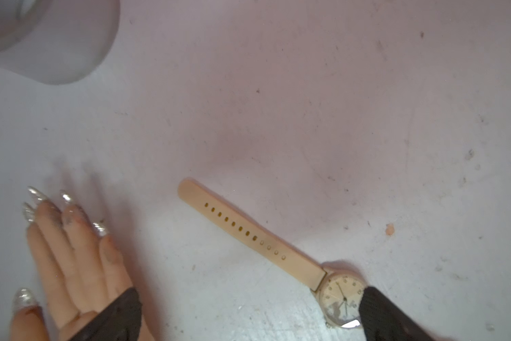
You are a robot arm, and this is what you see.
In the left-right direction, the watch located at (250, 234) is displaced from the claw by 0.2 inches left.
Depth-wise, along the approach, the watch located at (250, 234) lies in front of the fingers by 2.3 inches.
